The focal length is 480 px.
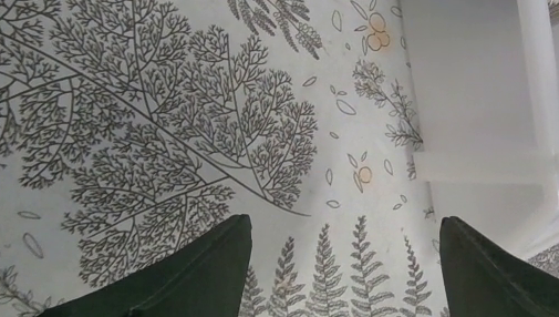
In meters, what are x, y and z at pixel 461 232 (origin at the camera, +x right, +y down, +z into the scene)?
(0.048, 0.020, 0.121)

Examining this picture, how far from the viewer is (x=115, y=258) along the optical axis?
0.17m

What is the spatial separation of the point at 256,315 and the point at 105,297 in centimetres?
11.2

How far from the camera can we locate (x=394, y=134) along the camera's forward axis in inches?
8.81

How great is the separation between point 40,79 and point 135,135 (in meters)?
0.03

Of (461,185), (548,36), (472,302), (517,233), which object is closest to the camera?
(472,302)

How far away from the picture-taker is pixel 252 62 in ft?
0.63

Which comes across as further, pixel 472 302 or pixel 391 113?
pixel 391 113

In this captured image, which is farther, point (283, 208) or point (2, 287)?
point (283, 208)

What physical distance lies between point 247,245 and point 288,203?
4.9cm

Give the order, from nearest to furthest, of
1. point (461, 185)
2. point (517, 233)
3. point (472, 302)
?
1. point (472, 302)
2. point (517, 233)
3. point (461, 185)

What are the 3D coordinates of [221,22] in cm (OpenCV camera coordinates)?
(-2.1, -5.2, 18.8)

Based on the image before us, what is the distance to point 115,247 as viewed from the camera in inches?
6.75

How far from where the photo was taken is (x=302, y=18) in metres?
0.20

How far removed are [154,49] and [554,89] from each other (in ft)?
0.47

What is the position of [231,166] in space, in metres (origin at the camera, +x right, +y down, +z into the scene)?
(-0.018, 0.003, 0.189)

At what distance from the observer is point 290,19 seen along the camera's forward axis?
201 millimetres

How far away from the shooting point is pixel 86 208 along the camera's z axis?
0.17 m

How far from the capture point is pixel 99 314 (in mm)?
79

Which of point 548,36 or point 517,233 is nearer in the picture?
point 548,36

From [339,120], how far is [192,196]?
0.235 feet

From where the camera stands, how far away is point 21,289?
0.16 meters
